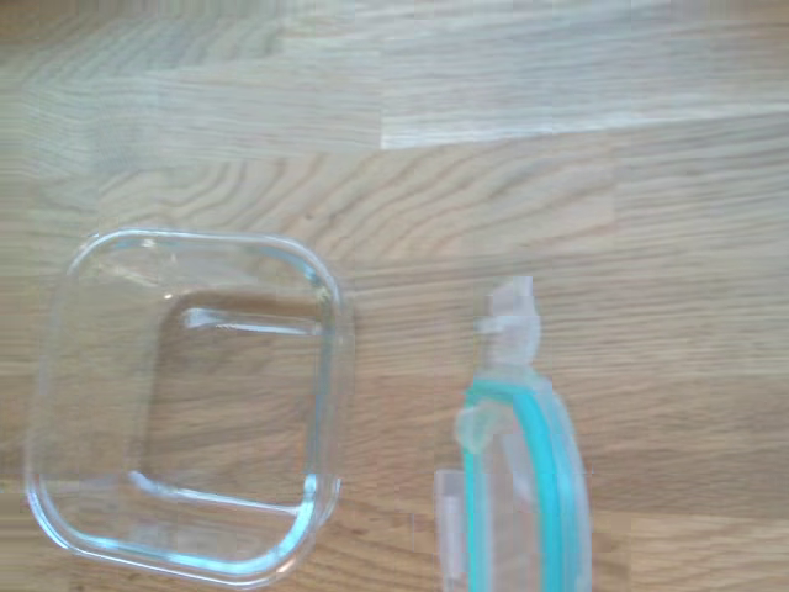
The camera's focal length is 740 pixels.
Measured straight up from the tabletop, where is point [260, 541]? Approximately 0.000 m
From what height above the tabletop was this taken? Approximately 0.301 m
